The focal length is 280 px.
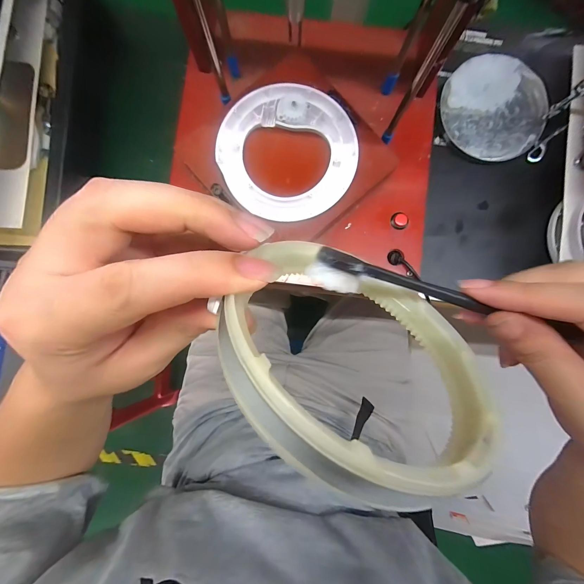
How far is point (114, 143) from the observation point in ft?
1.09

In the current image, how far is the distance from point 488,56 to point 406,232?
25.6 cm

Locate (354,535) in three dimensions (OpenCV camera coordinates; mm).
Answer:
(58, 227, 259)

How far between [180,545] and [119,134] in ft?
1.41

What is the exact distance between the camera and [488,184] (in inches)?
13.85

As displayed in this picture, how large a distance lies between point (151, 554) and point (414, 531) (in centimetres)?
24.0

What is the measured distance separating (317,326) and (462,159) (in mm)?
382

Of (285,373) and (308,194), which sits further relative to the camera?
(285,373)

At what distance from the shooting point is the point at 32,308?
9.9cm

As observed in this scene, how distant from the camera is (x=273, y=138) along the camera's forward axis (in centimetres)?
27.1

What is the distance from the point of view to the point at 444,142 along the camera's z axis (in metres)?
0.35

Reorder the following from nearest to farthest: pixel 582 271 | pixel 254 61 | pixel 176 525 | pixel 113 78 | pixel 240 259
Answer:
pixel 240 259, pixel 582 271, pixel 176 525, pixel 254 61, pixel 113 78

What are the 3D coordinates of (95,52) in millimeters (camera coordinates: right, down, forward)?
(-218, -265, 308)

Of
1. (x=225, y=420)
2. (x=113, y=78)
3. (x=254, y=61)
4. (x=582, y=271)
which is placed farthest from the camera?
(x=225, y=420)

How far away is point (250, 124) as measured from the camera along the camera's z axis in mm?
273

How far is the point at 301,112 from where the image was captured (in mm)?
265

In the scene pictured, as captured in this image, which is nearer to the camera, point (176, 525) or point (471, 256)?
point (176, 525)

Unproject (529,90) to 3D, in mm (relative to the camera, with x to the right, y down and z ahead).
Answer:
(299, -254, 350)

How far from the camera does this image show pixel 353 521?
0.907 feet

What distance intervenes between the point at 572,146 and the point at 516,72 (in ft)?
0.38

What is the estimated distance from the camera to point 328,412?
0.46 metres

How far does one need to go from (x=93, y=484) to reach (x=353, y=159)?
1.339ft
